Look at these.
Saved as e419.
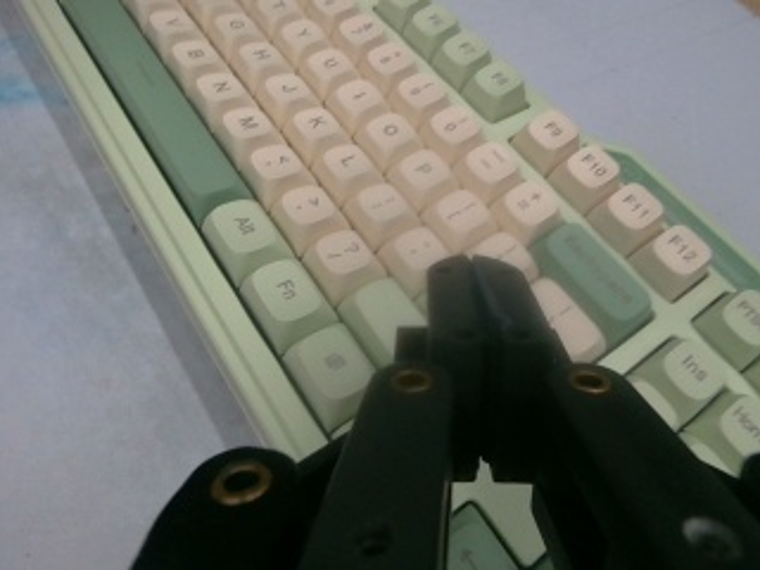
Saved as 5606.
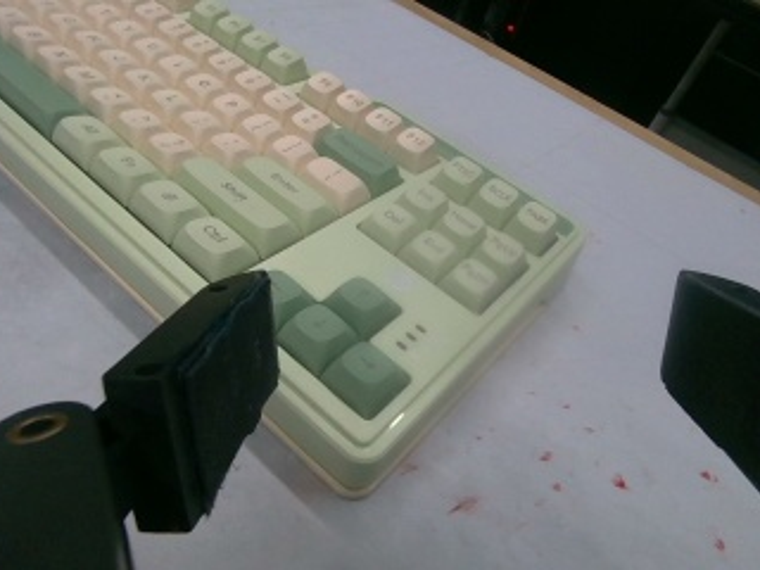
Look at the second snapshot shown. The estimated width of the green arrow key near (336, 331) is 0.017 m.
